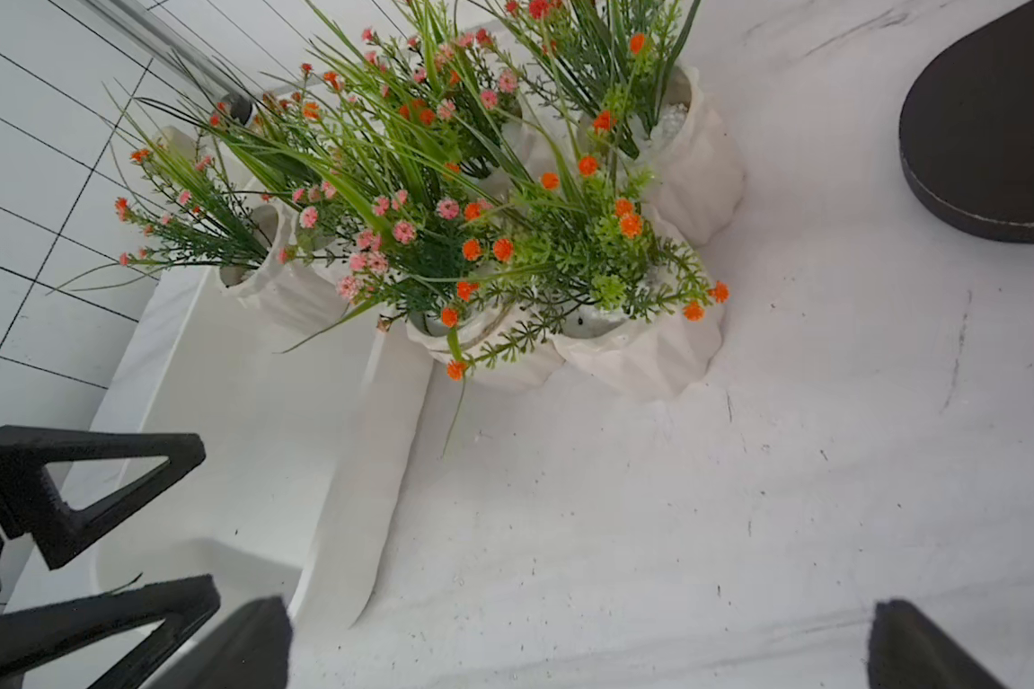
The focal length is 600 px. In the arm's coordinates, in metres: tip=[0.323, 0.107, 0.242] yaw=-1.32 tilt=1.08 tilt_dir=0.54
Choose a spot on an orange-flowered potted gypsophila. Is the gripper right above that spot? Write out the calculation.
Orange-flowered potted gypsophila: at (610, 48)
Going straight down, the gripper lands at: (816, 666)
Error right in the image ≈ -0.030 m
Error up in the image ≈ 0.244 m
Image right, in the arm's axes = (cos(yaw), sin(yaw)) = (cos(-1.32), sin(-1.32)) = (0.248, -0.969)
Image up, in the arm's axes = (-sin(yaw), cos(yaw)) = (0.969, 0.248)
Move = error right × image right + error up × image up = -0.030 × (0.248, -0.969) + 0.244 × (0.969, 0.248) = (0.229, 0.090) m
Goal = tip + move = (0.323, 0.107) + (0.229, 0.090) = (0.552, 0.197) m
Length of the move = √(0.229² + 0.090²) = 0.246 m
Lined up (within 0.02 m)? 0.246 ≥ 0.02, so no
